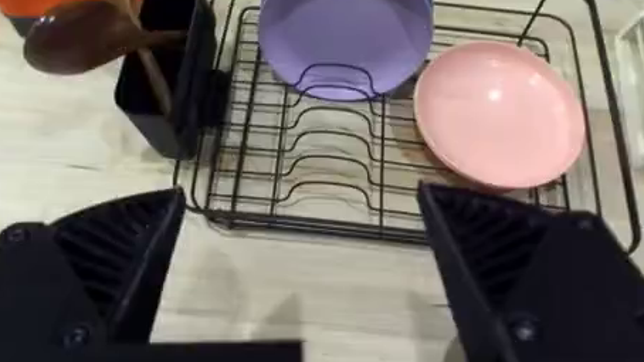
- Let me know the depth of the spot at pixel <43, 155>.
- 0.534m.
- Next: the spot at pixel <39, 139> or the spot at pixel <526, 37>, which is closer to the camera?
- The spot at pixel <39, 139>.
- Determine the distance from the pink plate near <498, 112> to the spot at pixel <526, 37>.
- 0.140m.
